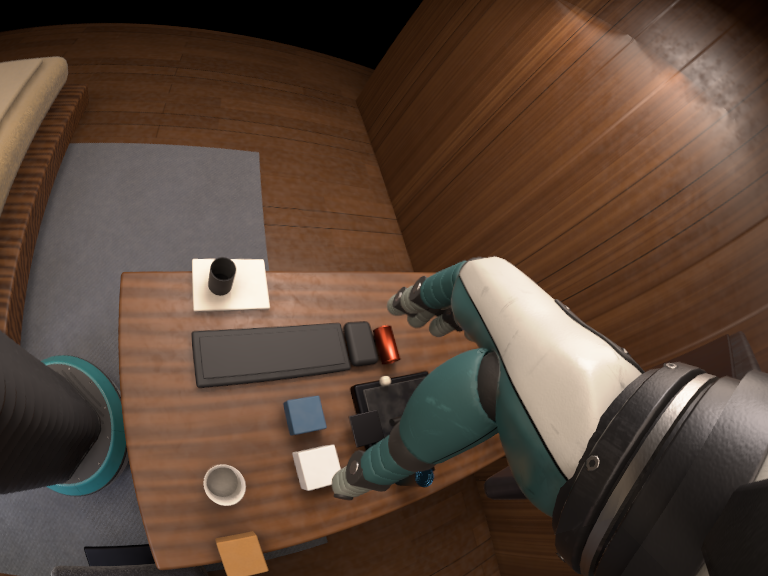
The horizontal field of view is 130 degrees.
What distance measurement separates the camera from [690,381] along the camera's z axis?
49mm

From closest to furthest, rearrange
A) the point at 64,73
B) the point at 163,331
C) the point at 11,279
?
1. the point at 163,331
2. the point at 11,279
3. the point at 64,73

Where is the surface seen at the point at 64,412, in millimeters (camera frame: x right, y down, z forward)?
(-847, 330, 571)

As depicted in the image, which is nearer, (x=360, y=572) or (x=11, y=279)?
(x=11, y=279)

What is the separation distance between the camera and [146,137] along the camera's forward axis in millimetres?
1716

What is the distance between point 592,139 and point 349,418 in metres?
1.532

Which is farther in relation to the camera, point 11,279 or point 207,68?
point 207,68

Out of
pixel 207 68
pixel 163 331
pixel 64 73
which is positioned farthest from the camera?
pixel 207 68

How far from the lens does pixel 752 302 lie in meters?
0.710

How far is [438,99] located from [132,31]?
10.203 ft

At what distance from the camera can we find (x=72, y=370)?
0.872m

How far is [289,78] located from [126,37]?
5.881ft

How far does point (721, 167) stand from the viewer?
777mm

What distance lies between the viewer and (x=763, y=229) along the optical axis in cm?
65.7

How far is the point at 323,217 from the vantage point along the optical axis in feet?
7.188

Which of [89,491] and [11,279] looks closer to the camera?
[89,491]

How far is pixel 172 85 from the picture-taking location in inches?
78.63

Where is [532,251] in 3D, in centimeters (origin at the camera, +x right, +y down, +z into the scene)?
(74.8, -18.4, 159.3)

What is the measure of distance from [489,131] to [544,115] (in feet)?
1.242

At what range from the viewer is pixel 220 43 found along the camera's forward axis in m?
2.509

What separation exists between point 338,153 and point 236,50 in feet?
5.522

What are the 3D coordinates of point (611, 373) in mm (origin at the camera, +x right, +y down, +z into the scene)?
(54, 20, 66)

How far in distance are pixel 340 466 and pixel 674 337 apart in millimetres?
1318
